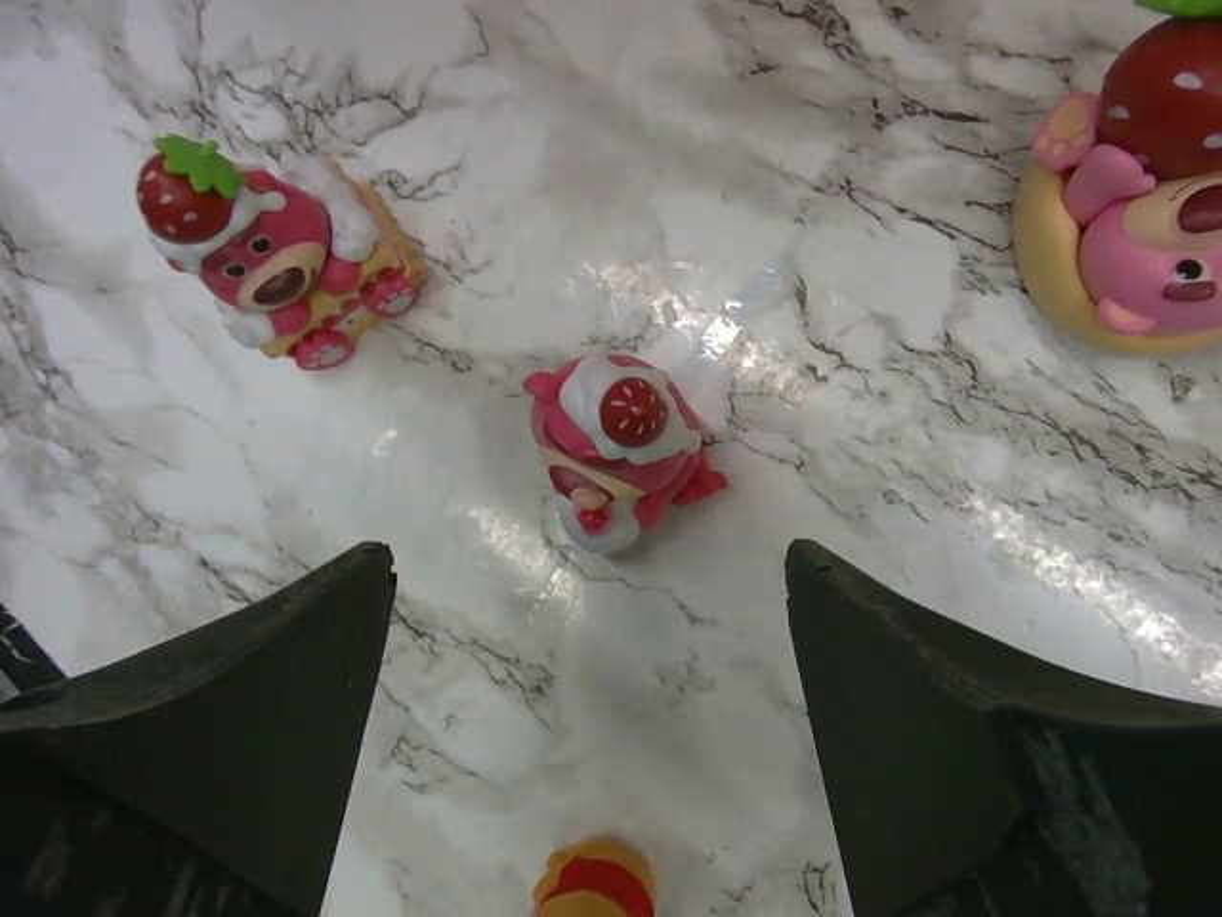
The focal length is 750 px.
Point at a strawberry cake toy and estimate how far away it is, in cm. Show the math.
Position in the image: (302, 258)
Edges: (209, 288), (341, 173)
Span in the image = √((341 - 209)² + (288 - 173)²) = 175 px
Real span ≈ 4.7 cm
Distance from the camera = focal length · real span / span in the image = 750 · 4.7 / 175 = 20.1 cm
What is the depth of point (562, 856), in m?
0.196
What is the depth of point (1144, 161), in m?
0.145
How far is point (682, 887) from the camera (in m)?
0.199
